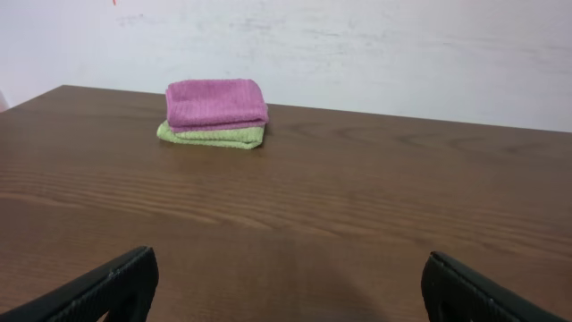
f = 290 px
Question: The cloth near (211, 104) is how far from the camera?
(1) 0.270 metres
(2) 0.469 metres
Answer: (2)

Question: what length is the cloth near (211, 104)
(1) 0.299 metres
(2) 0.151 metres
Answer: (2)

